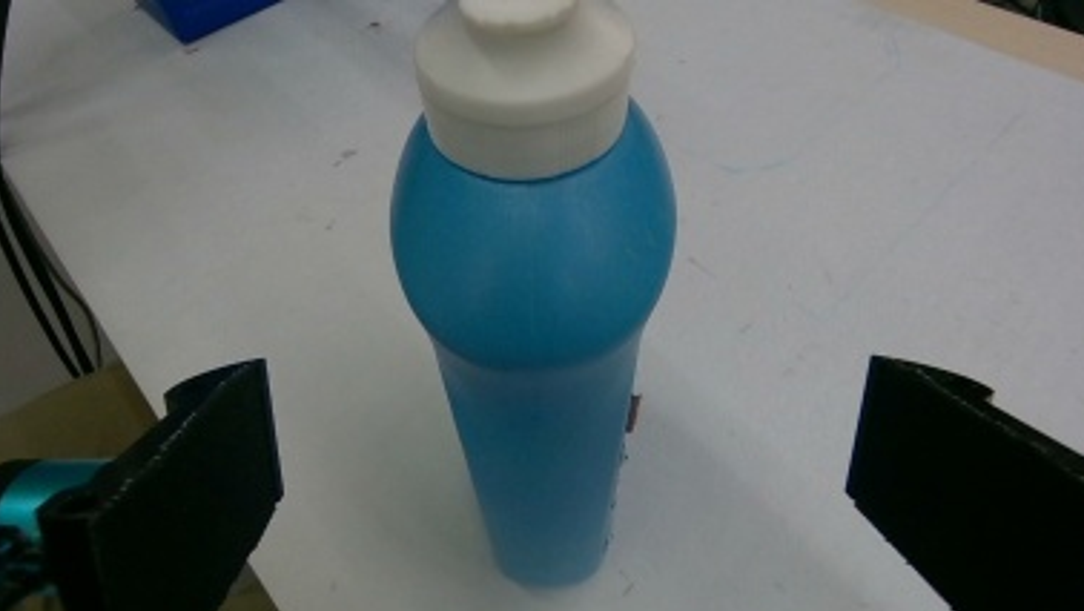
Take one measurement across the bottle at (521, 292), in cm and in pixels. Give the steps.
True span ~ 4.7 cm
Endpoints: (405, 292), (658, 292)
Span in the image = 658 - 405 = 253 px
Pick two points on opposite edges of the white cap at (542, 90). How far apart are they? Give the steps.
True span ~ 3.1 cm
Endpoints: (422, 90), (626, 90)
Span in the image = 626 - 422 = 204 px
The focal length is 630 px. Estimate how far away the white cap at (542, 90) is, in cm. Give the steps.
Distance from the camera = focal length * true span / span in the image = 630 * 3.1 / 204 = 9.6 cm
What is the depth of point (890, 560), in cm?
22.4
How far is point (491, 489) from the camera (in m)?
0.169
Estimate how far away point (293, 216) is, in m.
0.347
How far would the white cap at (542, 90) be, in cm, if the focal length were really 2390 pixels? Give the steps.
Distance from the camera = focal length * true span / span in the image = 2390 * 3.1 / 204 = 36.3 cm
